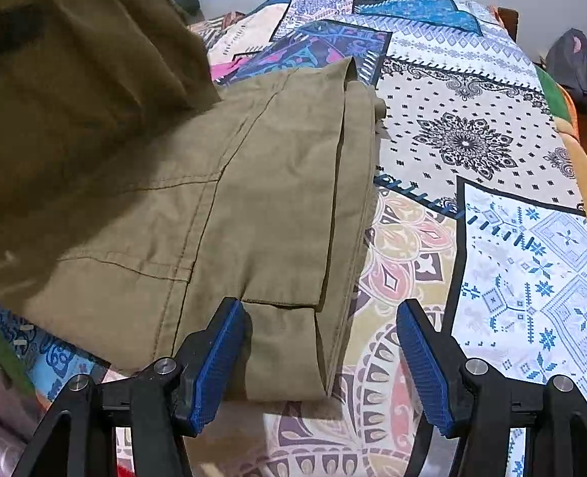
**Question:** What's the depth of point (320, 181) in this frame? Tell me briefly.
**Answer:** Seen from the camera, point (320, 181) lies at a depth of 6.4 inches.

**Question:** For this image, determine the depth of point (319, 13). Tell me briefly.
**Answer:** Relative to the camera, point (319, 13) sits at a depth of 22.7 inches.

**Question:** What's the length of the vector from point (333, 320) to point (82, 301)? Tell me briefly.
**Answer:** The estimated distance from point (82, 301) to point (333, 320) is 4.8 inches.

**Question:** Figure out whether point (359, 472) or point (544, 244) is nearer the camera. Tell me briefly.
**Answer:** Of point (544, 244) and point (359, 472), the one in front from the camera's view is point (359, 472).

